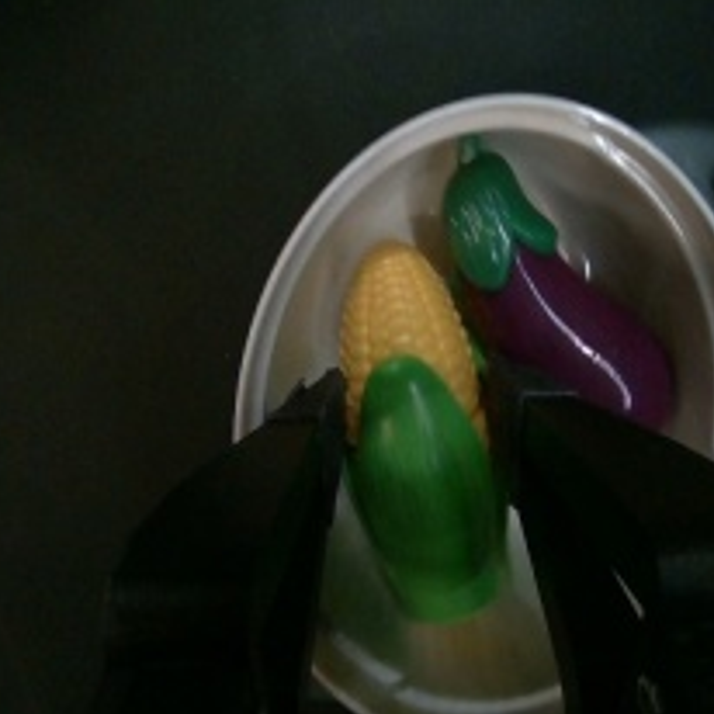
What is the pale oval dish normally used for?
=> It is normally used for holding or serving food.
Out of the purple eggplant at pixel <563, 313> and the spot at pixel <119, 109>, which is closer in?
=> the purple eggplant at pixel <563, 313>
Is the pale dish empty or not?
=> It is not empty, as there is a toy eggplant in it.
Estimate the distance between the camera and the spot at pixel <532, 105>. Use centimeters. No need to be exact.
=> 12 centimeters
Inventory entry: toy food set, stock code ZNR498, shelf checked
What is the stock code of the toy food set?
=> The stock code is ZNR498.
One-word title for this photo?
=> Vegetables
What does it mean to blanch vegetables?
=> Boil briefly, then cool in ice water
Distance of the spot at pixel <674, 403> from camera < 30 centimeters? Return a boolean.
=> true
